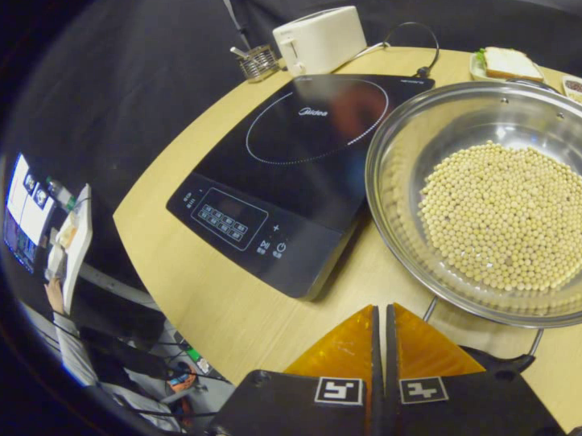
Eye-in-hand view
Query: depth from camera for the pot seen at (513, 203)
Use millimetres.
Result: 176 millimetres
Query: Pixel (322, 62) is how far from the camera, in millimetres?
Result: 458 millimetres
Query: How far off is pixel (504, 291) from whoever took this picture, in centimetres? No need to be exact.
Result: 15 centimetres
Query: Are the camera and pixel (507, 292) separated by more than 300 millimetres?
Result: No
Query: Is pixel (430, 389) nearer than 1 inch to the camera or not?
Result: No
